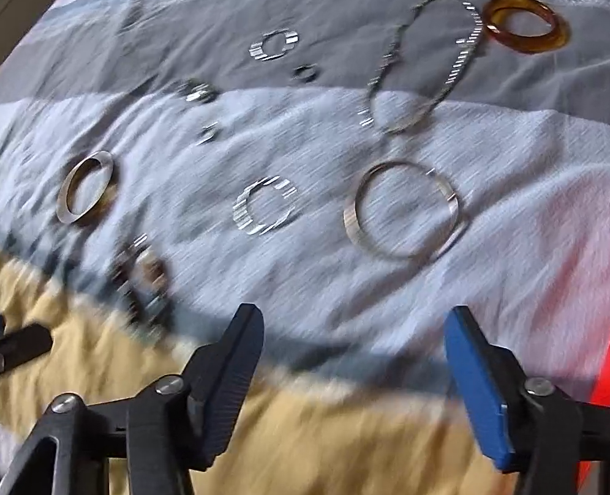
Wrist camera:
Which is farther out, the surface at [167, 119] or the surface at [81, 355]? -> It would be the surface at [167, 119].
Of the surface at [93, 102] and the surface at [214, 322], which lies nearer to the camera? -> The closer one is the surface at [214, 322].
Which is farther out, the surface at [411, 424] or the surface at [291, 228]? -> The surface at [291, 228] is farther.
